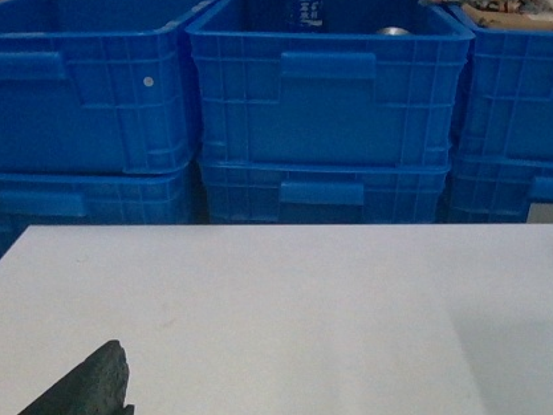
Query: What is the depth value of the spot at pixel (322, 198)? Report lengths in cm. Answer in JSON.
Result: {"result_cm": 65.8}
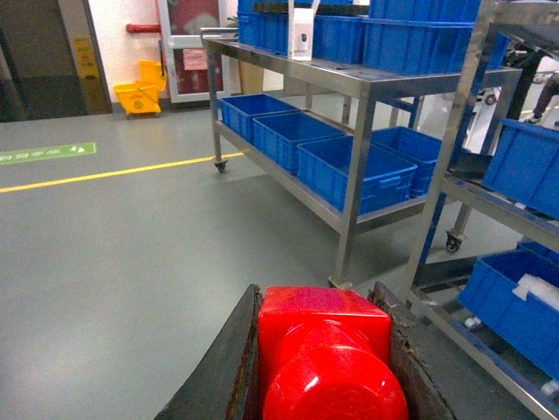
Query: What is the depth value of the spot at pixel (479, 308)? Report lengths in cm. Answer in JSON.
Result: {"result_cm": 108.7}
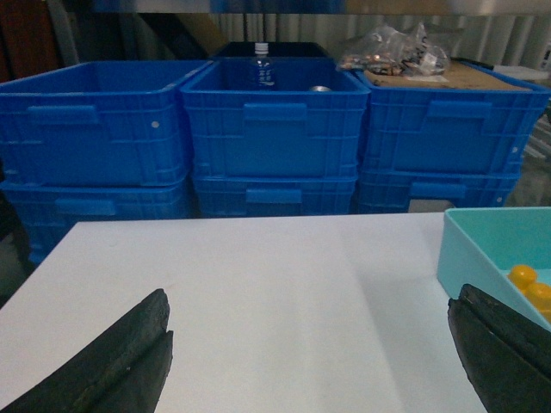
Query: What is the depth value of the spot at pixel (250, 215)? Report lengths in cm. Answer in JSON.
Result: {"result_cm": 68.2}
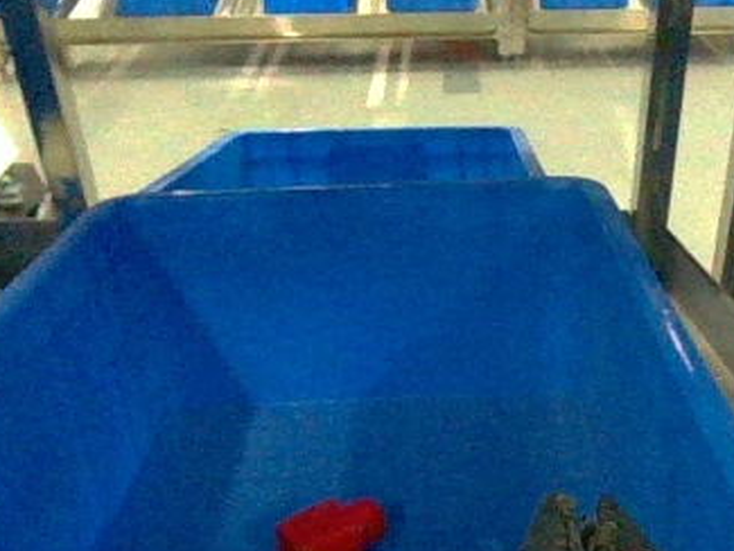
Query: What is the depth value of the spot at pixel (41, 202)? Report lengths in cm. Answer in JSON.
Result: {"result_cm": 112.0}
